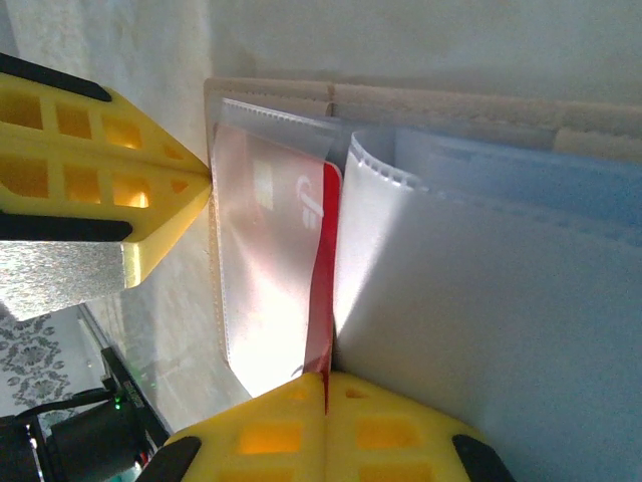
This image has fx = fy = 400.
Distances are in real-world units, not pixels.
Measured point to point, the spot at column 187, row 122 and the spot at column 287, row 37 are 7 centimetres apart.
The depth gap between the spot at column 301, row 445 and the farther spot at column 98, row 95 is 5 centimetres.
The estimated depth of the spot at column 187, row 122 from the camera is 14 centimetres.
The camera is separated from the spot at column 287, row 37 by 9 centimetres.
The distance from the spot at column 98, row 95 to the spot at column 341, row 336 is 9 centimetres.
